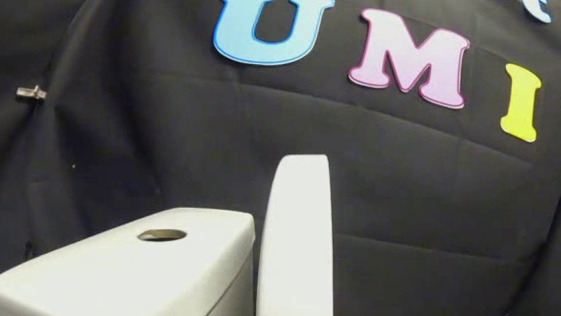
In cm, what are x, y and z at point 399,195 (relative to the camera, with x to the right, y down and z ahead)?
(31.1, 10.6, 80.5)

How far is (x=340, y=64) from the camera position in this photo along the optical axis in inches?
32.50

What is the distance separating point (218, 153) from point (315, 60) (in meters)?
0.367

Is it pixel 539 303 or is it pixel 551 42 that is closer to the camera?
pixel 539 303

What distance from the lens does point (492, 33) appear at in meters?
0.870

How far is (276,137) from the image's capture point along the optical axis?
80.2 cm

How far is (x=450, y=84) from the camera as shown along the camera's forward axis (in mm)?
841

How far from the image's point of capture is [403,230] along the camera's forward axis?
803mm

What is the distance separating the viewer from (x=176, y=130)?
79.0 centimetres

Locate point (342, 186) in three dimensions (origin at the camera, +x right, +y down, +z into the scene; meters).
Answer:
(0.157, 0.081, 0.801)

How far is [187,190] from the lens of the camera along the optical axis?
793mm

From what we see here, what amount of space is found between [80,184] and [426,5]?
120.4 cm

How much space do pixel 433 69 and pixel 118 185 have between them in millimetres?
949

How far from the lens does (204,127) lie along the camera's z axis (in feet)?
2.610

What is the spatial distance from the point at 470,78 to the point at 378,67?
0.306 m

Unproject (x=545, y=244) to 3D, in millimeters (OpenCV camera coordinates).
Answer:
(952, 300, 835)

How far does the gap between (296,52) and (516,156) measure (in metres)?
0.752

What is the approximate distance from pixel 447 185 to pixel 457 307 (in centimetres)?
47.6

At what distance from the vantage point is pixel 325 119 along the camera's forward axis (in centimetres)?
80.9
